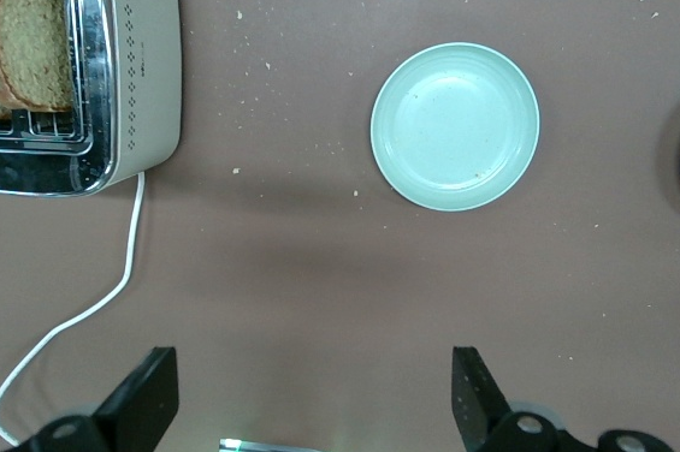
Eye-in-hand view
**Determine the left-right offset of the bread slice located at column 19, row 34 from the fingertips.
a: 23.6 centimetres left b: 23.6 centimetres right**
a

**Work out whether, in its camera frame, the gripper shifts up or down to point straight at the bread slice located at column 19, row 34.
a: up b: down**
a

**how far in front of the tool tip is the toaster located at column 120, row 128, along the approach
a: 48.1 centimetres b: 24.8 centimetres**
b

**Operator check: the toaster located at column 120, row 128 left or right of TCP?
a: left b: right**
a

**Project the fingertip-to-bread slice located at column 19, row 34 vector onto the approach axis: how long is it?
a: 30.3 centimetres b: 46.0 centimetres c: 19.9 centimetres d: 13.1 centimetres**
c

